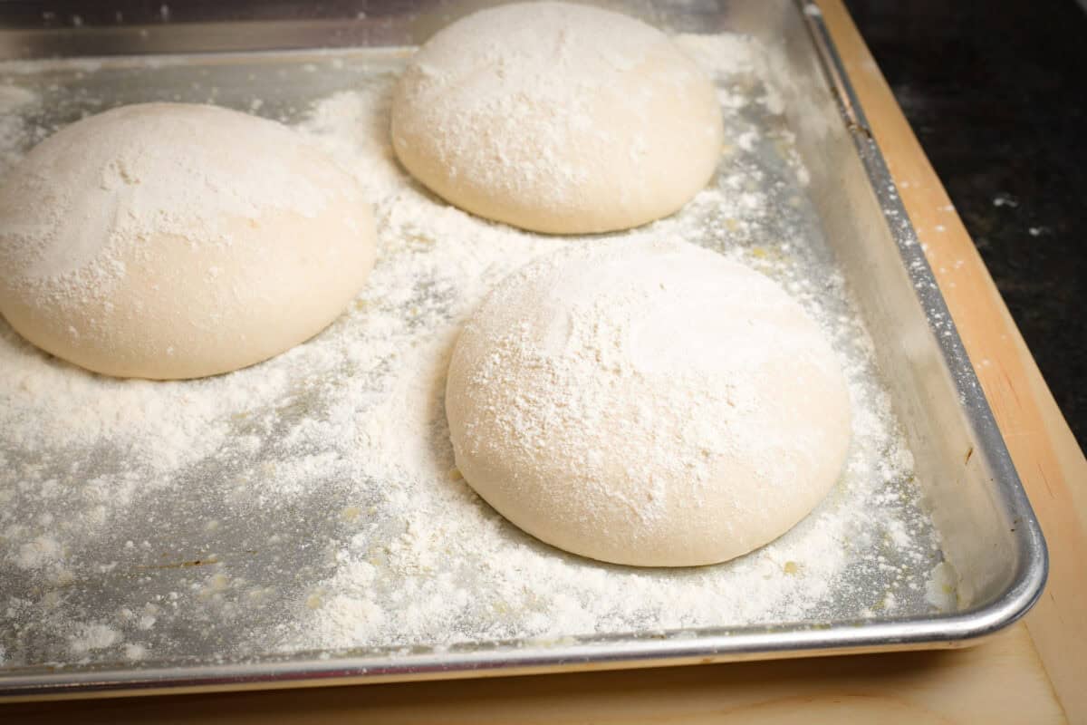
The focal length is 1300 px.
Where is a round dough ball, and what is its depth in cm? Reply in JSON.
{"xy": [648, 404], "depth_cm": 37.5}
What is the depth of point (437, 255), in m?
0.46
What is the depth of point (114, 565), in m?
0.38
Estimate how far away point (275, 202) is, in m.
0.43
